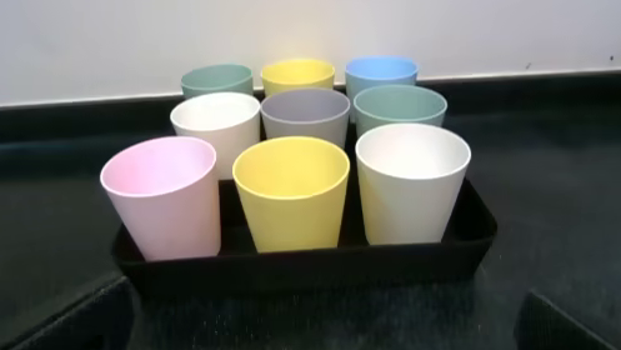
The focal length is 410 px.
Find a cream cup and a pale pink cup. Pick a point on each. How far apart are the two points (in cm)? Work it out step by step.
Cream cup: pixel (412, 183), depth: about 24.5 cm
Pale pink cup: pixel (160, 195), depth: about 24.4 cm
Gap in the image plane: about 15.3 cm
Depth gap = 24.5 - 24.4 = 0.1 cm
Straight-line distance = sqrt(gap in the image plane^2 + depth gap^2) = sqrt(15.3^2 + 0.1^2) = 15.3 cm
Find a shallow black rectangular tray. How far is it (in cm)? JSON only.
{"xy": [312, 270], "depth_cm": 27.1}
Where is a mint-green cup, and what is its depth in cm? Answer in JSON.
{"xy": [400, 108], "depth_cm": 36.3}
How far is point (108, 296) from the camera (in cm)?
9.5
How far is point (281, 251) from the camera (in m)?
0.259
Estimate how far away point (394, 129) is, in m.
0.291
